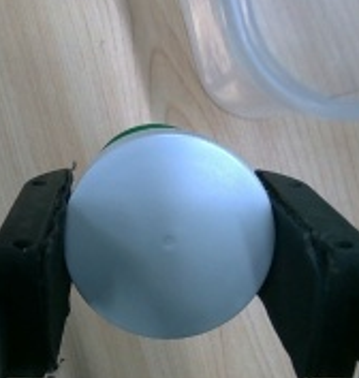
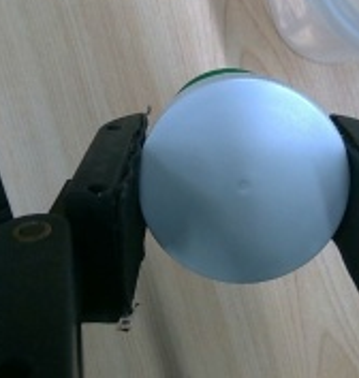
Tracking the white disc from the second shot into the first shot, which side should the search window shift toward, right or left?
Left
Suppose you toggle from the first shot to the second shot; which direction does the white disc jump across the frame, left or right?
Right
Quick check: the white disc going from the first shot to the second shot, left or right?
Right
